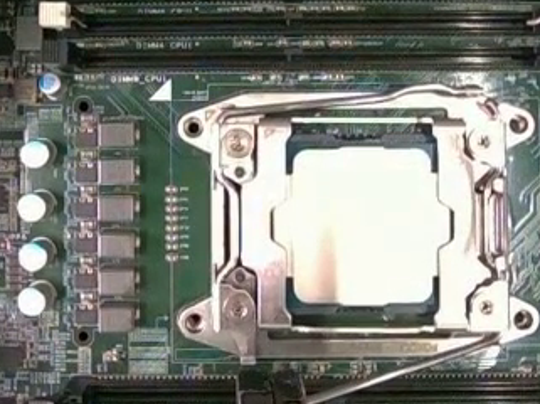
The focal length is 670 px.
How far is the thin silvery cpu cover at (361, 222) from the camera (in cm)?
18.8
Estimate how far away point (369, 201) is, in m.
0.18
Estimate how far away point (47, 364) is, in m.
0.19
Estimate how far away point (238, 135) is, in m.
0.19
